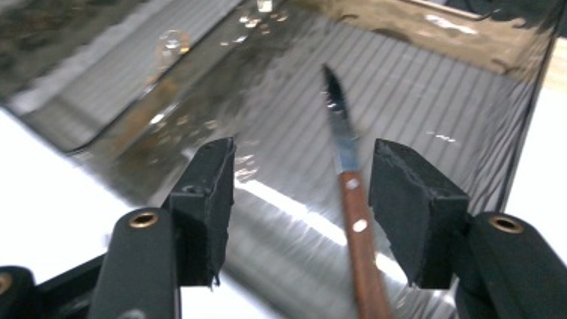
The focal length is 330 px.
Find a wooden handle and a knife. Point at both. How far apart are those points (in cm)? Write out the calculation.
Wooden handle: at (355, 215), depth ~ 20.2 cm
Knife: at (370, 300), depth ~ 17.8 cm
Offset in the image plane ~ 4.1 cm
Depth offset = 20.2 - 17.8 = 2.4 cm
Distance = sqrt(offset in the image plane**2 + depth offset**2) = sqrt(4.1**2 + 2.4**2) = 4.8 cm
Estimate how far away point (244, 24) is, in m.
0.222
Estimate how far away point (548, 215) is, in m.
0.197
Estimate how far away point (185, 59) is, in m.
0.193
